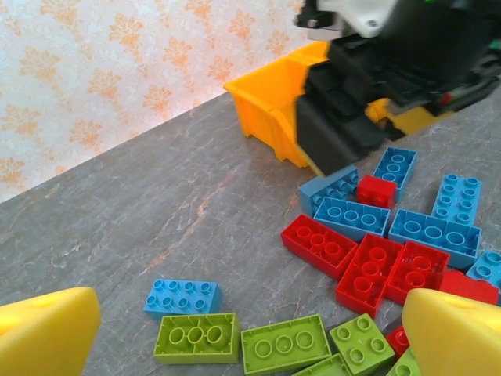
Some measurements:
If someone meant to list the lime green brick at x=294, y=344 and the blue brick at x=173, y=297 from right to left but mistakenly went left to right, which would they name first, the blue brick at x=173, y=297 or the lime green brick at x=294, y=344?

the blue brick

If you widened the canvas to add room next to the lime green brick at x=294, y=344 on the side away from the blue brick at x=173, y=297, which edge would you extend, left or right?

right

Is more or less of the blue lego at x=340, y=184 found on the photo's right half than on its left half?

more

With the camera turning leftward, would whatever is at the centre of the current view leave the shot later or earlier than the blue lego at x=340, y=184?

later

